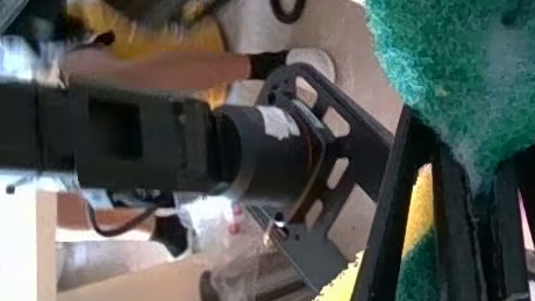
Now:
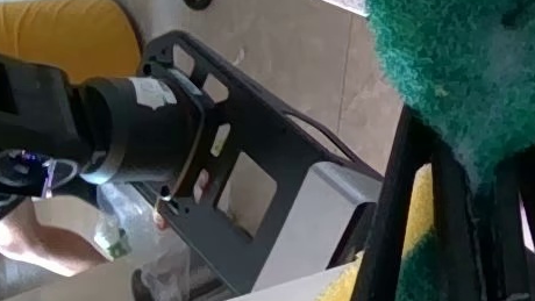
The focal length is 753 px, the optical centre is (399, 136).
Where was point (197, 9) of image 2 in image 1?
[285, 22]
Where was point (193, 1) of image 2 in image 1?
[283, 15]
